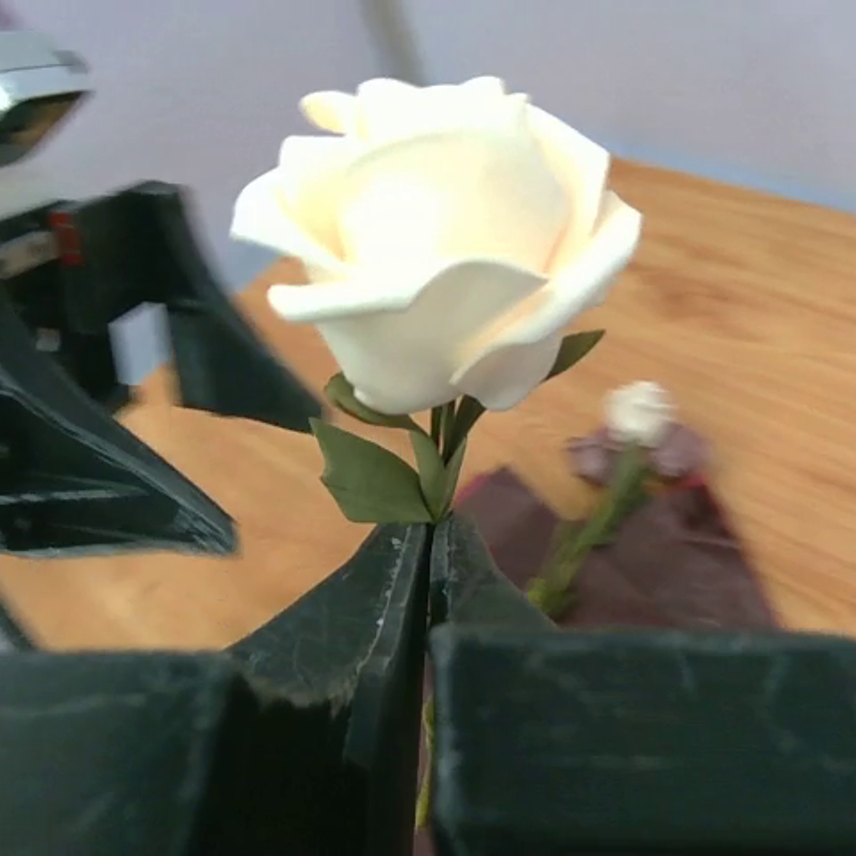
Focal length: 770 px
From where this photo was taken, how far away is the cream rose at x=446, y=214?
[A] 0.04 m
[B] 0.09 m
[B]
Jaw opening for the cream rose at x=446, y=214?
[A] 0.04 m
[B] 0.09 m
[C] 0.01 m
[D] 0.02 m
[A]
